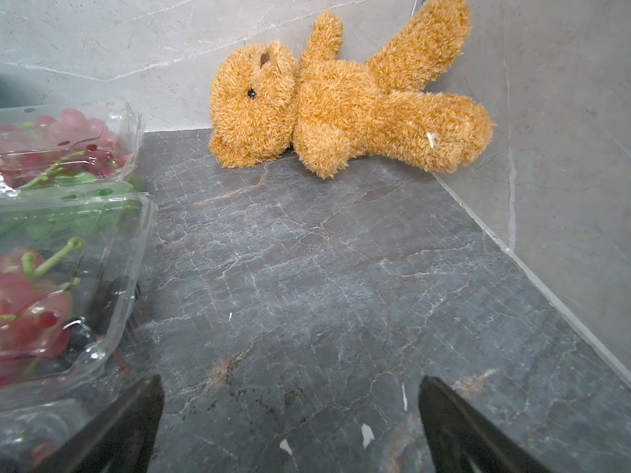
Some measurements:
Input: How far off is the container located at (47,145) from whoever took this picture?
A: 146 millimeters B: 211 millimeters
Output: B
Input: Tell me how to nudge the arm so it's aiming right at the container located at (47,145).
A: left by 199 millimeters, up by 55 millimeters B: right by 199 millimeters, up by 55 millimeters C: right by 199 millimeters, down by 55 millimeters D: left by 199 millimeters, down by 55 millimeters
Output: A
